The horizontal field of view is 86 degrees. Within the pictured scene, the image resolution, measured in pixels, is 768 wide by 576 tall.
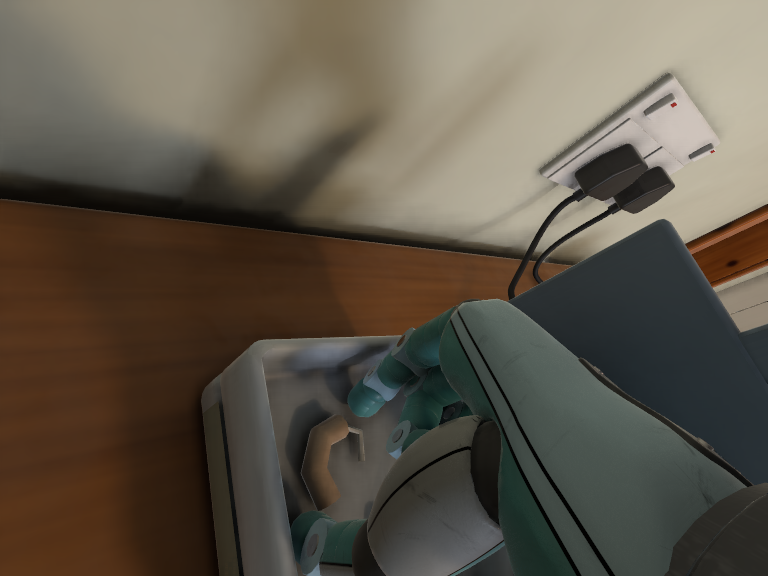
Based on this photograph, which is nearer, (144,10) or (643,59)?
(144,10)

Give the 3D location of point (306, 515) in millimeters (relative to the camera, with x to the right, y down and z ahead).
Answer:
(-29, 86, 157)

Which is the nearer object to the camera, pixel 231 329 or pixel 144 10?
pixel 144 10

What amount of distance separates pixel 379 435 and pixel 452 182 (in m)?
0.208

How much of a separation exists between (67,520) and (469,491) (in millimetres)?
155

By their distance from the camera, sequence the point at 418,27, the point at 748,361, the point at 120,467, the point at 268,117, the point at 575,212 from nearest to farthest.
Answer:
the point at 748,361 < the point at 120,467 < the point at 418,27 < the point at 268,117 < the point at 575,212

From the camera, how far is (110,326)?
7.53 inches

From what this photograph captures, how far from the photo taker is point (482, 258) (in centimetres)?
44.3

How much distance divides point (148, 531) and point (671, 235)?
23.7 cm

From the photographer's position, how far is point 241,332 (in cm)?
23.0

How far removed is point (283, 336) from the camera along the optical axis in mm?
246

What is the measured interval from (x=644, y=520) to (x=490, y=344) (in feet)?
0.180

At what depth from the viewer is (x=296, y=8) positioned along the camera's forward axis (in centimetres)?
17.2

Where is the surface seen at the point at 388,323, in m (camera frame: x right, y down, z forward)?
(0.003, 0.026, 0.307)

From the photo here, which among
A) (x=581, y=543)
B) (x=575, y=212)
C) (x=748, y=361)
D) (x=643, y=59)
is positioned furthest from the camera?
(x=575, y=212)

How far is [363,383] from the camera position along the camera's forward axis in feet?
0.645

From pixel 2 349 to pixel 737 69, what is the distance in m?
0.481

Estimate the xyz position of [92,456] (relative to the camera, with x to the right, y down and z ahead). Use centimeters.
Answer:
(-11.6, 6.7, 16.6)

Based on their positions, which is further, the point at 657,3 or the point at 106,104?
the point at 657,3

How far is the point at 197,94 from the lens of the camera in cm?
19.4

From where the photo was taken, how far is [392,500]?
101 millimetres

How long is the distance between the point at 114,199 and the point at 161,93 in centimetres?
8.2

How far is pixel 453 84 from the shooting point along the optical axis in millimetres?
237
